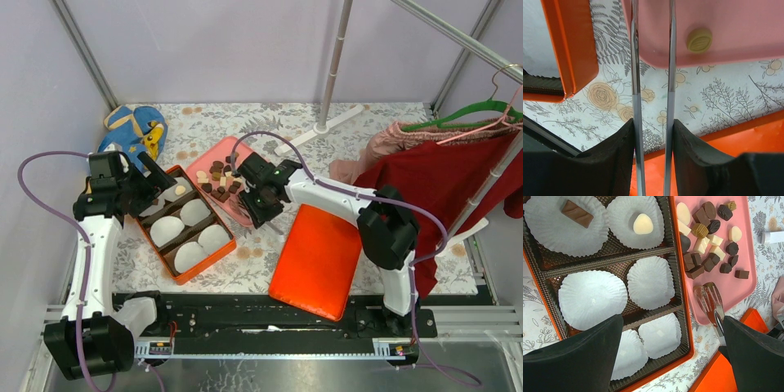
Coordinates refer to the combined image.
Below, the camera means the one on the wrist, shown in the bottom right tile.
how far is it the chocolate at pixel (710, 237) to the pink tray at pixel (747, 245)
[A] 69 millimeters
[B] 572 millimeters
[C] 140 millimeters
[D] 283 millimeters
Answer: [C]
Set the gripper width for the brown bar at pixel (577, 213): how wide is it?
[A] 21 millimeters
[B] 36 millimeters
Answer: [A]
